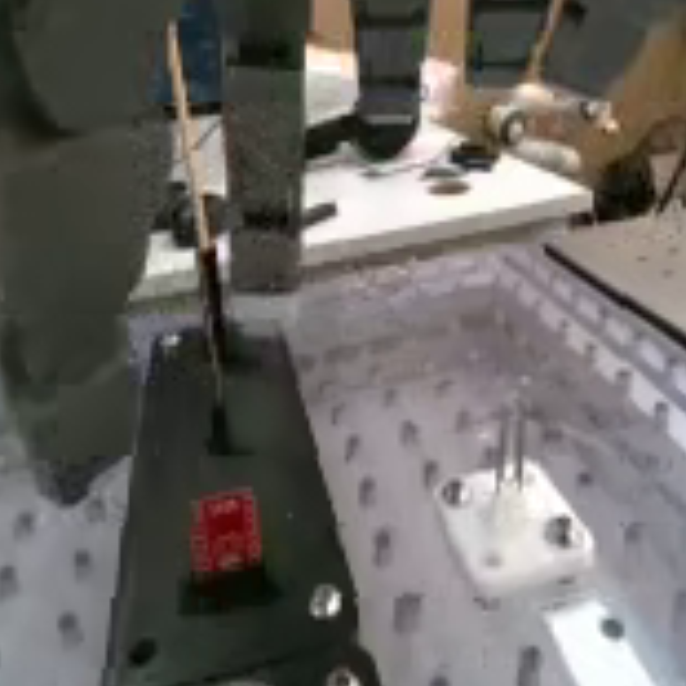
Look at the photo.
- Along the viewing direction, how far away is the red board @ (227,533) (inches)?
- Roughly 7.0 in from the viewpoint.
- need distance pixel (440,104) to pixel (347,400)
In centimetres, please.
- My estimate is 94.9 cm.
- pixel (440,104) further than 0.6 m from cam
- Yes.
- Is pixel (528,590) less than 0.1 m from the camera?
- No.
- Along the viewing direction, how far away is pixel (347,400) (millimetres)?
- I'd say 276 mm.
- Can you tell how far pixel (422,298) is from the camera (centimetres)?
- I'd estimate 36.1 cm.
